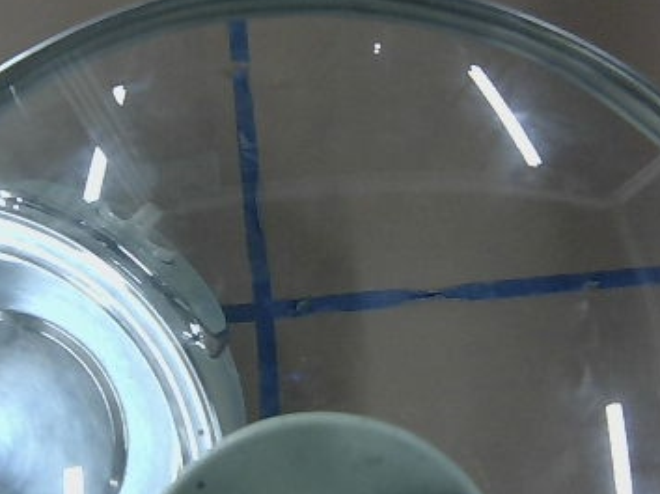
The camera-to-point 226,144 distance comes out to 45.5cm.
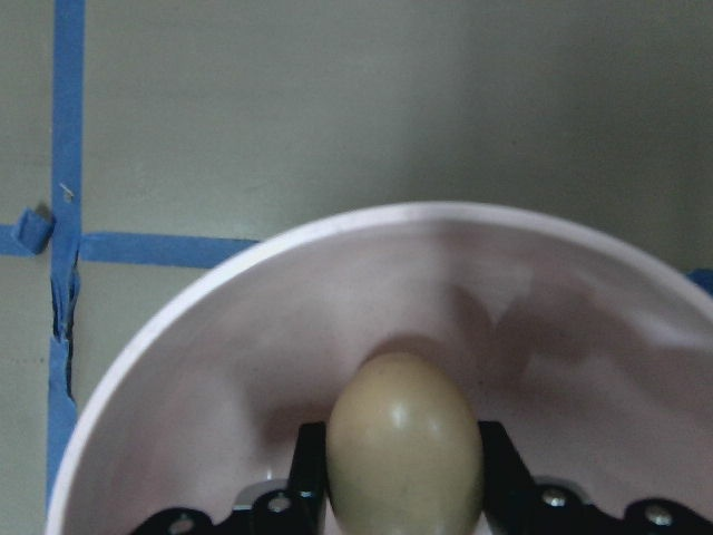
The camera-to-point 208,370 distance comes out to 11.9cm.
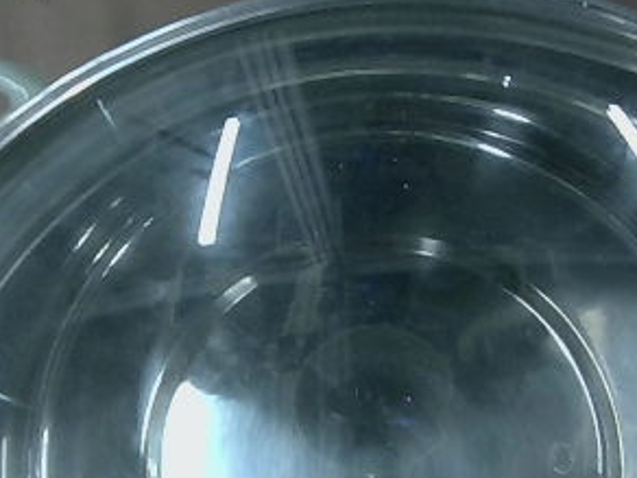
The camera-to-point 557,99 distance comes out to 20.7cm.
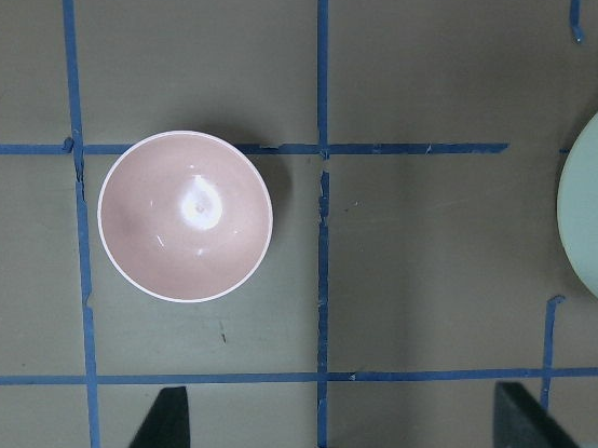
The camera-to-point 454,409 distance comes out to 53.8cm.
